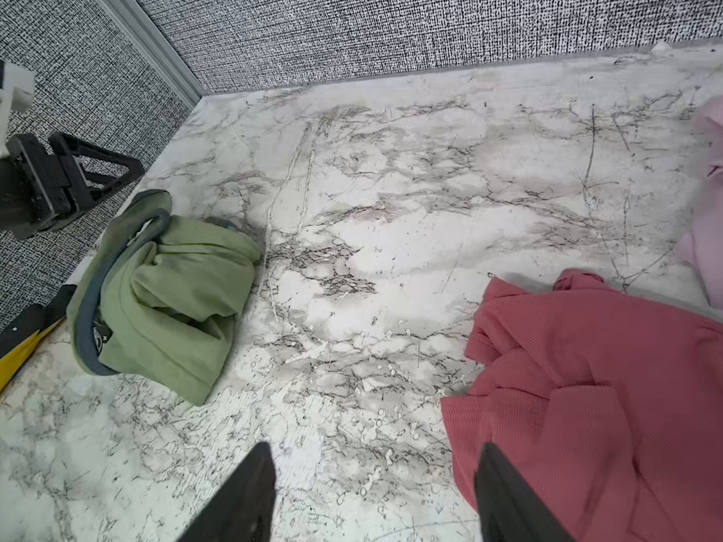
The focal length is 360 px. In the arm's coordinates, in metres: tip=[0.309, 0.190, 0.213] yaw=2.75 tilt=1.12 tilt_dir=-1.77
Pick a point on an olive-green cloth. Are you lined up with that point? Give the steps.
Olive-green cloth: pixel (176, 289)
Where the gripper would land, going straight down: (476, 505)
Gap right in the picture ≈ -0.249 m
Gap up in the picture ≈ 0.169 m
Picture right, in the arm's axes = (cos(yaw), sin(yaw)) = (cos(2.75), sin(2.75)) = (-0.924, 0.382)
Picture up, in the arm's axes = (-sin(yaw), cos(yaw)) = (-0.382, -0.924)
Move = gap right × picture right + gap up × picture up = -0.249 × (-0.924, 0.382) + 0.169 × (-0.382, -0.924) = (0.166, -0.251) m
Goal = tip + move = (0.309, 0.190) + (0.166, -0.251) = (0.475, -0.061) m
Distance to move = √(0.166² + (-0.251)²) = 0.301 m
Lined up (within 0.02 m)? 0.301 ≥ 0.02, so no
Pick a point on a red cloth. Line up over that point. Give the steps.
Red cloth: pixel (713, 475)
Where the gripper would land, going straight down: (476, 505)
Gap right in the picture ≈ 0.126 m
Gap up in the picture ≈ 0.008 m
Picture right, in the arm's axes = (cos(yaw), sin(yaw)) = (cos(2.75), sin(2.75)) = (-0.924, 0.382)
Picture up, in the arm's axes = (-sin(yaw), cos(yaw)) = (-0.382, -0.924)
Move = gap right × picture right + gap up × picture up = 0.126 × (-0.924, 0.382) + 0.008 × (-0.382, -0.924) = (-0.119, 0.041) m
Goal = tip + move = (0.309, 0.190) + (-0.119, 0.041) = (0.190, 0.231) m
Distance to move = √((-0.119)² + 0.041²) = 0.126 m
Lined up before moving (within 0.02 m)? 0.126 ≥ 0.02, so no
